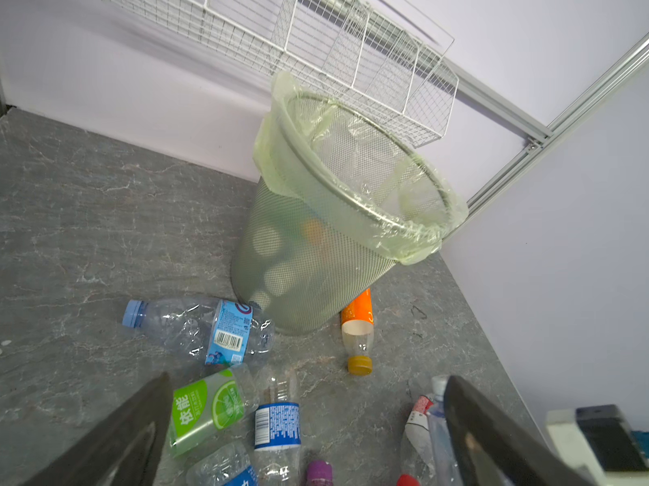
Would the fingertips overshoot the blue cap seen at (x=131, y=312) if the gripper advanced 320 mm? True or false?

true

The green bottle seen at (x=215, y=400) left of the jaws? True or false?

true

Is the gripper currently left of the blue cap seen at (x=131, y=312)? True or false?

false

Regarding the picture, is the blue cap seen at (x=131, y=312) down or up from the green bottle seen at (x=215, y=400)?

up

